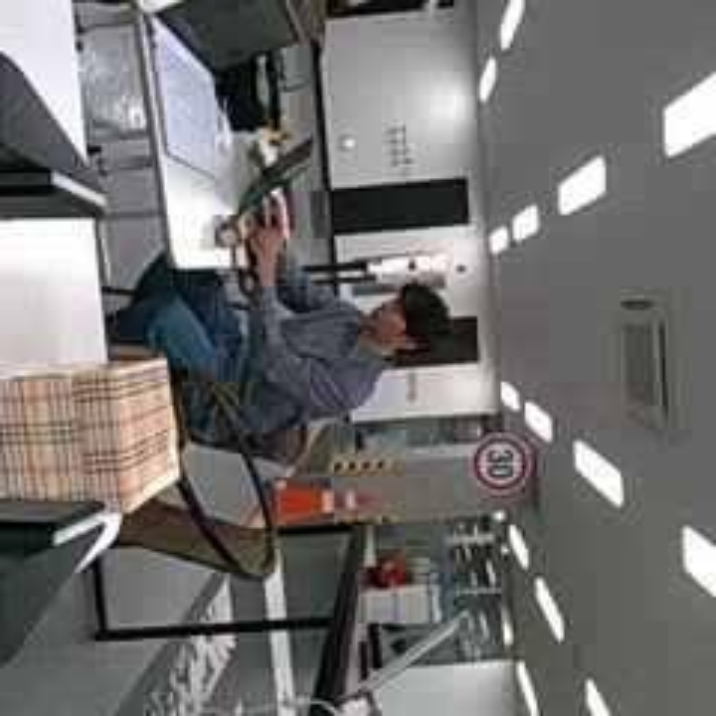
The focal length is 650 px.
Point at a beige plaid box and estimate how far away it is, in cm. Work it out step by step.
Position in the image: (82, 416)
Edges: (0, 450), (175, 430)
Apparent size = √((175 - 0)² + (450 - 430)²) = 176 px
Real size ≈ 12.7 cm
Depth = focal length · real size / apparent size = 650 · 12.7 / 176 = 46.9 cm
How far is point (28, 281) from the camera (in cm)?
50.9
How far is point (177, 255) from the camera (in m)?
1.18
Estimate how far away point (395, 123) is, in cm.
837.7
